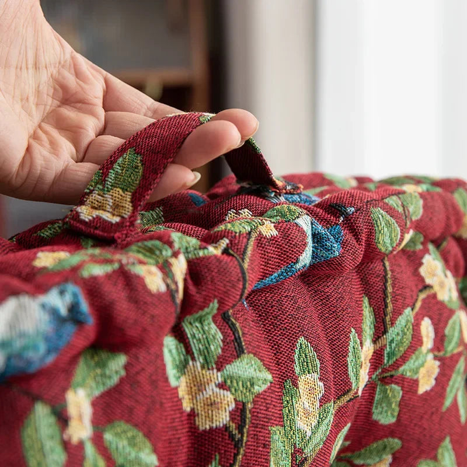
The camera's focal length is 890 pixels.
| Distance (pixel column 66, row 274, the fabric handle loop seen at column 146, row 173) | 102 mm |
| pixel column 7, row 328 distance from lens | 349 mm |
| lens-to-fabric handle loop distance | 460 mm |
